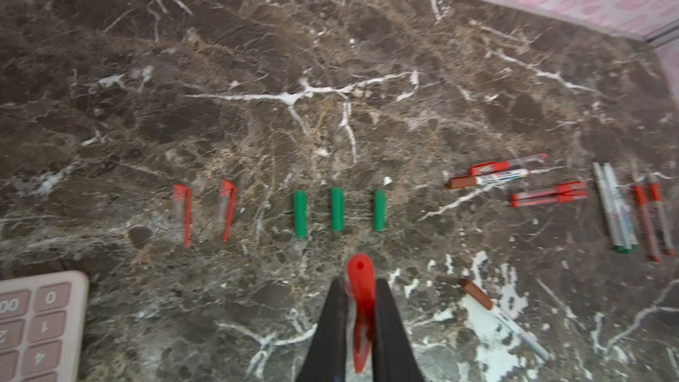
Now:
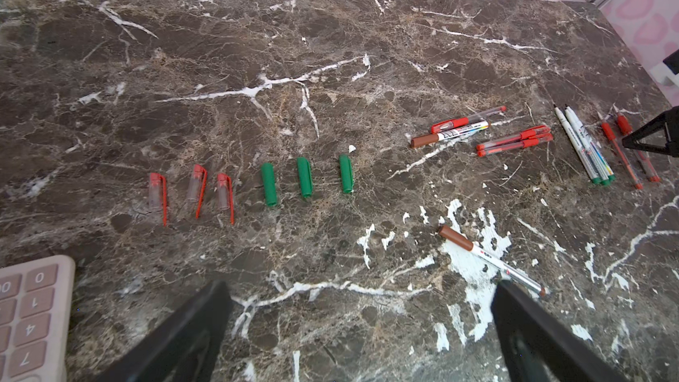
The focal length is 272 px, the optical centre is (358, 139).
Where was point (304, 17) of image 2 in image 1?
[355, 13]
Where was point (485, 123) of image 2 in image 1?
[524, 171]
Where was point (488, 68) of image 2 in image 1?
[536, 106]
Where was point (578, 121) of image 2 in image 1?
[614, 180]
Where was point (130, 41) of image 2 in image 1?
[160, 14]
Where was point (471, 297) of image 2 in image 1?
[481, 356]
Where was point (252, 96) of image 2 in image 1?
[290, 104]
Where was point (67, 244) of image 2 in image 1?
[80, 255]
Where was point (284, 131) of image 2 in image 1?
[320, 152]
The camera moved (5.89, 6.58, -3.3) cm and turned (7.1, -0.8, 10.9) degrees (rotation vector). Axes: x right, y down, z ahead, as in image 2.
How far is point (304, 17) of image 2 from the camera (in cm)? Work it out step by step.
Same point in image 1: (355, 13)
Lens distortion: small, but non-square pixels can throw off triangulation
Depth ≈ 41.9 cm
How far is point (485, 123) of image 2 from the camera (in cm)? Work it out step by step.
Same point in image 1: (524, 171)
Lens distortion: small
Corrected for the turn = (524, 171) rotated by (-7.1, 0.8, -10.9) degrees = (538, 173)
Disparity in x = 538 − 485 = 53 px
Pixels from centre = 538 − 358 = 180 px
Depth = (focal length × move right − pixels from centre × move ahead) / disparity = (272 × 5.89 − 180 × (-3.3)) / 53 = (1602.08 − (-594)) / 53 = 2196.08 / 53 = 41.4 cm
